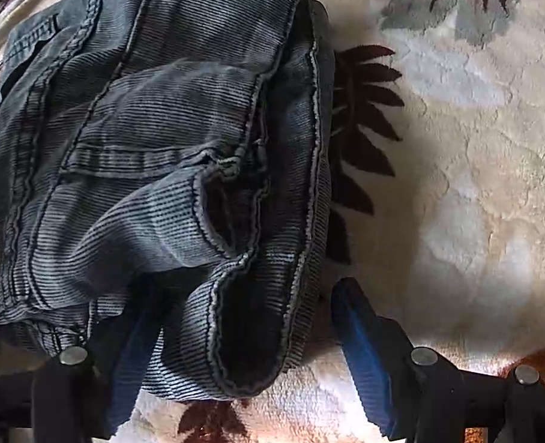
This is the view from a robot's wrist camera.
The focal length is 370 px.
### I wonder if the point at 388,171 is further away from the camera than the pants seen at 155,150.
Yes

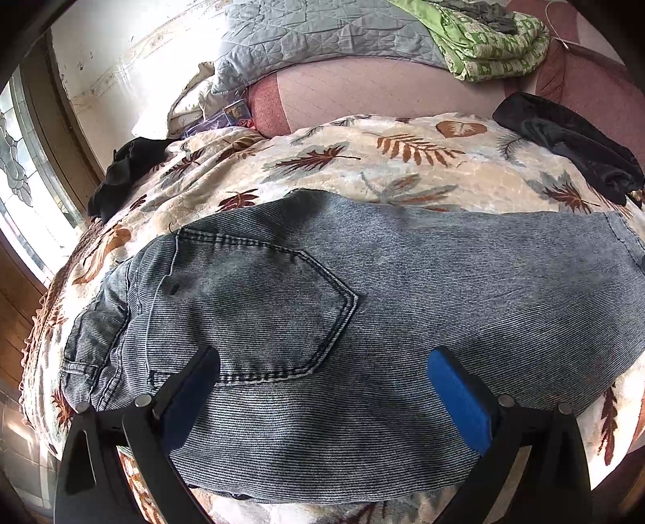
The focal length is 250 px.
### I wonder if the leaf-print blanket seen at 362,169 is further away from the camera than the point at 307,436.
Yes

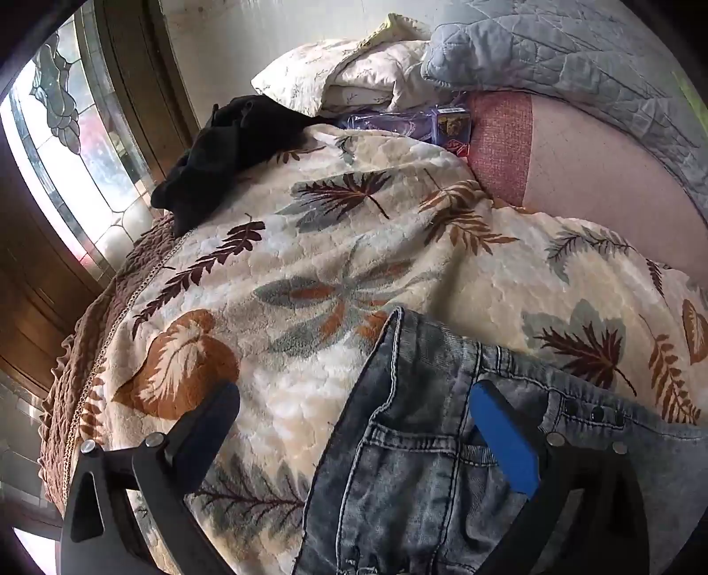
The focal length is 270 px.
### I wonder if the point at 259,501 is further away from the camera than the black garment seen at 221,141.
No

